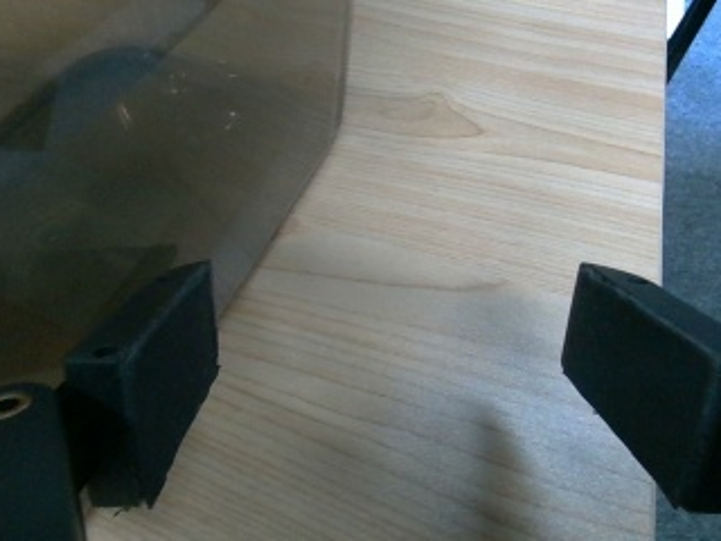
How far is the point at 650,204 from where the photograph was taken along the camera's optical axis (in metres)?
0.161

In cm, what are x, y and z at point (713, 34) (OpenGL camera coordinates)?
(92.9, 62.2, -132.0)

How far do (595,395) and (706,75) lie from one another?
1.475 m

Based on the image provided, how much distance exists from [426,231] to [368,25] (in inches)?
4.59

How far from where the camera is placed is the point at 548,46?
209 mm

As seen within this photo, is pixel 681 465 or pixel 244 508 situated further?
pixel 244 508

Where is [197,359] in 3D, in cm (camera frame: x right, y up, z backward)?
(-2.9, -1.6, -8.6)

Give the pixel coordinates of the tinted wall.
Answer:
(91, 170)

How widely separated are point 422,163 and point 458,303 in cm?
5.6

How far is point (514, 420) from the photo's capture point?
0.400 feet

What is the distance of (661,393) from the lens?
2.99 inches

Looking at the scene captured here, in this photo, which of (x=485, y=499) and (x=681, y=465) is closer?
(x=681, y=465)

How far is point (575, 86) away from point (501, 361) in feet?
0.408

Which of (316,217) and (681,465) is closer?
(681,465)

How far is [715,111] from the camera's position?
1.150 meters

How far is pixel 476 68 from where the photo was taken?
0.200 metres

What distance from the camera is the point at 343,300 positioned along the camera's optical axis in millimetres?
141

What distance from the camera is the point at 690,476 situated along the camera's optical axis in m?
0.071
